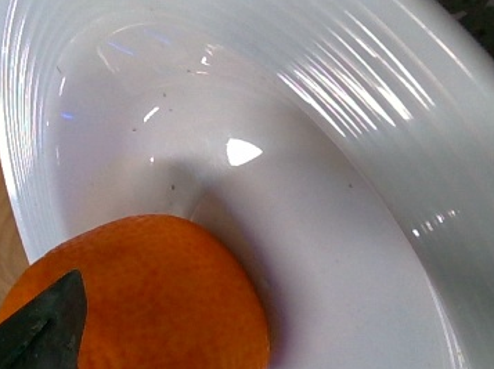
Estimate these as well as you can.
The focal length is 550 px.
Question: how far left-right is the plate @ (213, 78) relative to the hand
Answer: 0.018 m left

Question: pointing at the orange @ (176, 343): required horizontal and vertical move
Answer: 0.026 m left and 0.032 m down

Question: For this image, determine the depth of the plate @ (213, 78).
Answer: 0.134 m

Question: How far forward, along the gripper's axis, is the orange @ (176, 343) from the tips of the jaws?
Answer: 0.015 m

